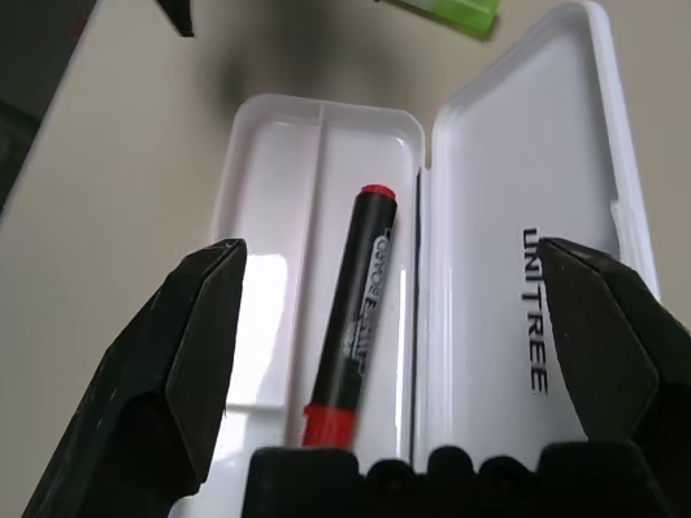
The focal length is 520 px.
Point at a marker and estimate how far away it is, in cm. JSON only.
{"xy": [355, 309], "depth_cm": 18.8}
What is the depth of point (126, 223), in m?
0.212
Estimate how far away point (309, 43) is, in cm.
25.9
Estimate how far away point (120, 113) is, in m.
0.233
